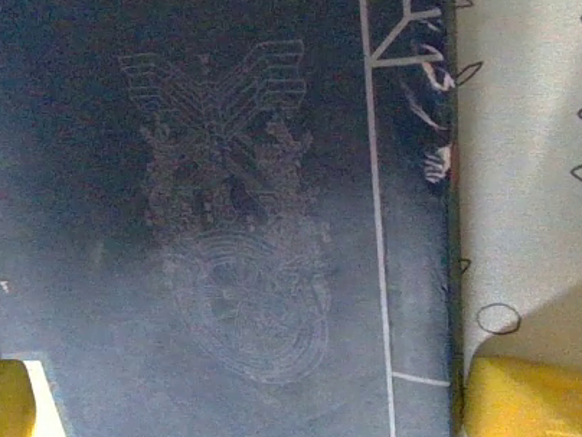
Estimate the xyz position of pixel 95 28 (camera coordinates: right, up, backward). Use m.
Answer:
(-0.031, 0.030, -0.085)

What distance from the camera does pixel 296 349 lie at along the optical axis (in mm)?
101

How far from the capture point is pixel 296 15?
76mm

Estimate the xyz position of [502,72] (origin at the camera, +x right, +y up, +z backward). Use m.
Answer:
(0.028, 0.019, -0.075)

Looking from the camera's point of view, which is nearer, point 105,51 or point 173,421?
point 105,51

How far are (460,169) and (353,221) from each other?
0.056 ft

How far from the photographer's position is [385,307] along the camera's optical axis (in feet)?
0.30

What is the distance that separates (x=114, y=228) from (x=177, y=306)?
1.9 cm

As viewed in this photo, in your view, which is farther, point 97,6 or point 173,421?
point 173,421

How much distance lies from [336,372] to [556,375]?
3.4cm

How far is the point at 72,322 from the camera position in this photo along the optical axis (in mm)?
114

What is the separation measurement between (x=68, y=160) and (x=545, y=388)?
8.3cm

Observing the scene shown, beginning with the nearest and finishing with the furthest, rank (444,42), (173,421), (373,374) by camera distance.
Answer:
(444,42) < (373,374) < (173,421)

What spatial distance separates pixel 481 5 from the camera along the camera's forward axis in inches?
2.86

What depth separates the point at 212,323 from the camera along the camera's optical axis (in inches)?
4.13

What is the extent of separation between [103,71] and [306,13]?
35 mm

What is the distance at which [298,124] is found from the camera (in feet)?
0.27

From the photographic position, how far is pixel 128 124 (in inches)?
3.61

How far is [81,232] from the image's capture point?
0.10 meters

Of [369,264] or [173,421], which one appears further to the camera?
[173,421]

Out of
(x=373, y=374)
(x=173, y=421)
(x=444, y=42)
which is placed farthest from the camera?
(x=173, y=421)

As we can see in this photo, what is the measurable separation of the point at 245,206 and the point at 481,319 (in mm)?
41

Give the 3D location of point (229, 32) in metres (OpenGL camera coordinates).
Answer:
(-0.009, 0.027, -0.080)
